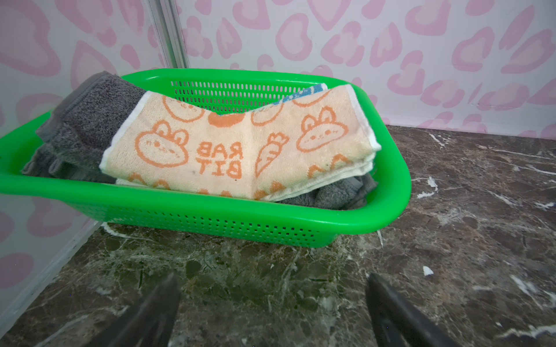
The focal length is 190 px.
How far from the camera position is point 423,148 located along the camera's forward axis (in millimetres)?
345

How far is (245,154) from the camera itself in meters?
0.23

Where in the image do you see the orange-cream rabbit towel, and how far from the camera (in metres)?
[240,144], 0.235 metres

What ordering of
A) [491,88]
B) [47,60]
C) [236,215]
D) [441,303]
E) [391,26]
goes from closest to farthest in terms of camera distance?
[236,215]
[441,303]
[47,60]
[391,26]
[491,88]

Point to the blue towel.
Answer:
(303,93)

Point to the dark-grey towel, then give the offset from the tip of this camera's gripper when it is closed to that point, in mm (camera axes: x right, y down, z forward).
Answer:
(90, 114), offset (-177, -105, 97)

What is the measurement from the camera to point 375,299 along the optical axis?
86 mm

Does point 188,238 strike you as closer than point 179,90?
Yes

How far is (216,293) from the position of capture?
0.598 feet

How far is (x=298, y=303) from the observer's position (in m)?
0.18

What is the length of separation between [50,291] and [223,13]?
0.44m

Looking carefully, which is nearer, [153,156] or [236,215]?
[236,215]

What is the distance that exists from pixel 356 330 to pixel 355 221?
0.341 ft

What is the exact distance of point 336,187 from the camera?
0.17 meters

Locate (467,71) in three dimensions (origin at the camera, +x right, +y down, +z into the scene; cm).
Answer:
(36.1, -17.4, 35.7)

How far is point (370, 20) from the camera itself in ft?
1.10

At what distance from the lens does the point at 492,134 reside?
0.38m

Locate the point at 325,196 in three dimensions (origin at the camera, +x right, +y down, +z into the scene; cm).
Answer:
(5.0, 2.0, 17.8)

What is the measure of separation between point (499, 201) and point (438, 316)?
201 mm

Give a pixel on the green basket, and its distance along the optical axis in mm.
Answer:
(210, 207), 132 mm

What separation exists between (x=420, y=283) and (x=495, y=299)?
64mm
